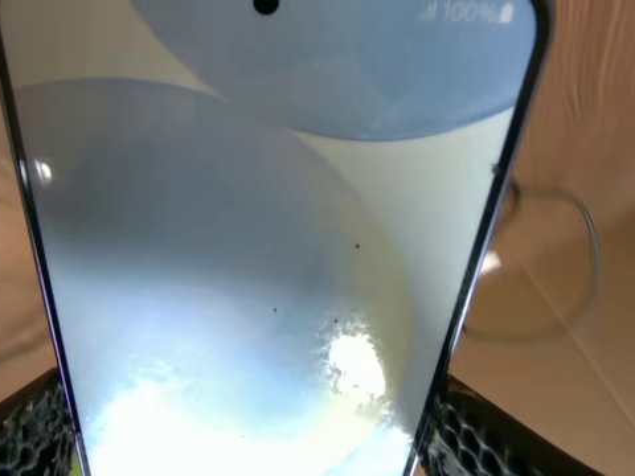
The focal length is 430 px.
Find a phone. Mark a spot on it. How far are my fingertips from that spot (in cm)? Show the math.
Where the fingertips would meet: at (252, 390), depth ≈ 9.5 cm
Phone: at (265, 140), depth ≈ 6.3 cm
Ahead = object depth - fingertip depth = 6.3 - 9.5 = -3.2 cm
Right of the fingertips ≈ 0.2 cm
Down from the fingertips ≈ -4.8 cm
Total distance = √(ahead² + right² + down²) = √((-3.2)² + 0.2² + (-4.8)²) = 5.8 cm
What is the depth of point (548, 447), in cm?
6.2
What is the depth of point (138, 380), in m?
0.084
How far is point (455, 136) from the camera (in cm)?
6.2
